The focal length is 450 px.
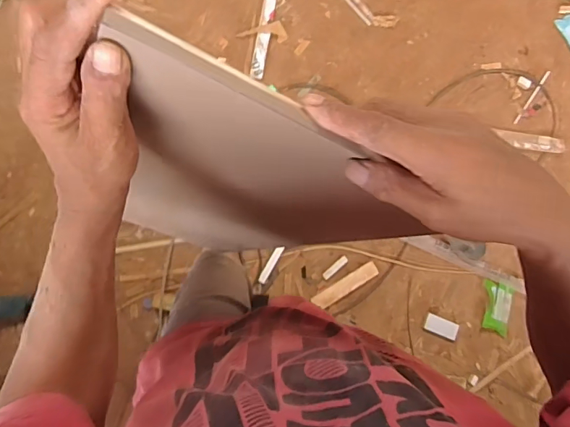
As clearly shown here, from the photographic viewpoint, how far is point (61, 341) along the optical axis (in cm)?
31.2

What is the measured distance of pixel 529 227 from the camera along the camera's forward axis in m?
0.249

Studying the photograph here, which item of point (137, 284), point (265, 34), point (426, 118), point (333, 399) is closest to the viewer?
point (426, 118)

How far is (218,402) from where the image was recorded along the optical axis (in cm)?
29.4

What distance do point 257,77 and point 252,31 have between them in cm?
15.8

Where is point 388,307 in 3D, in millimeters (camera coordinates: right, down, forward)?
(326, 297, 1385)

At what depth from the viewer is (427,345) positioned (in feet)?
4.496

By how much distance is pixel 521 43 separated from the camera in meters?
1.550

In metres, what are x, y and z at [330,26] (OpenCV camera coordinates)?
(0.151, -0.621, 1.488)

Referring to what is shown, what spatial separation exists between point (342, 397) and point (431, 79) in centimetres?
138.5

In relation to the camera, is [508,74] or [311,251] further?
[508,74]

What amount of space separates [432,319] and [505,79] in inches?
33.41

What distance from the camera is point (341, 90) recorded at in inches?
58.09

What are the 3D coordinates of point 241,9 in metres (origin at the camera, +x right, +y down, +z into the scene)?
(-0.139, -0.663, 1.467)

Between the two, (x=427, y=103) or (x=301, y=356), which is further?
(x=427, y=103)

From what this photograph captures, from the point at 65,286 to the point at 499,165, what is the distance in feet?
0.924

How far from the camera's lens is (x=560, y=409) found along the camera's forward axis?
1.042 feet

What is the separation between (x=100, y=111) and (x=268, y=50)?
1.294 metres

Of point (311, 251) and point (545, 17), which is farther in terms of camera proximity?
point (545, 17)

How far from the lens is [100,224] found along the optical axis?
11.58 inches

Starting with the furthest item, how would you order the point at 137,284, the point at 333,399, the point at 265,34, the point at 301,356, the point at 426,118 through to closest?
the point at 265,34 → the point at 137,284 → the point at 301,356 → the point at 333,399 → the point at 426,118

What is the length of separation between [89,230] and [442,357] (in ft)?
4.324

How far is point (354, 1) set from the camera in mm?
1516
